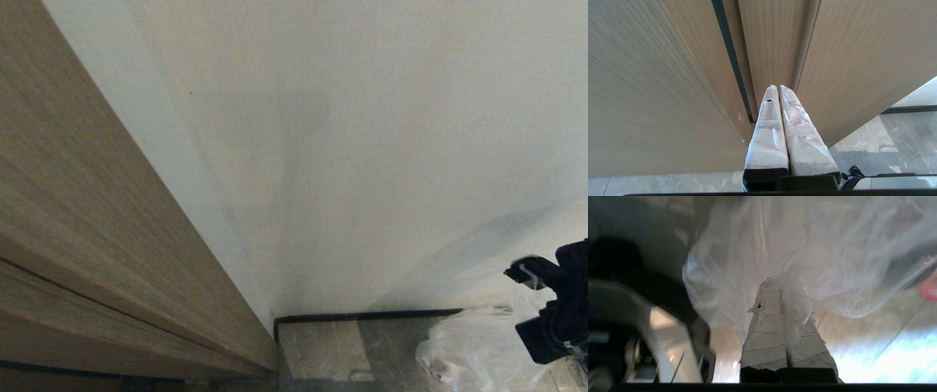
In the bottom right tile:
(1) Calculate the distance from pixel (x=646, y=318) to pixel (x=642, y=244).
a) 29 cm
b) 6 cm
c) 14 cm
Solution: a
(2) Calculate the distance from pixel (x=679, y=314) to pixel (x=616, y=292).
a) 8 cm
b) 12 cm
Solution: b
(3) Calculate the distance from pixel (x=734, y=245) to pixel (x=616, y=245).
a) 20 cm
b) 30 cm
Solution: b
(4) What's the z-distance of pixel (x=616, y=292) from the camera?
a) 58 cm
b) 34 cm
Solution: b
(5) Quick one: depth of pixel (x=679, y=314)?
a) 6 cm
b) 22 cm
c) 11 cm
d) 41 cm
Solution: d
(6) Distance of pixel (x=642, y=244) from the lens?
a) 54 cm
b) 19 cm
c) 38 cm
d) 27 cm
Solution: a
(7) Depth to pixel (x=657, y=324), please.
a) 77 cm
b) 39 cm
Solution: b
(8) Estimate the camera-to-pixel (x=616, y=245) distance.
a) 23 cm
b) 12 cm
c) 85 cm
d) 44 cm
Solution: d
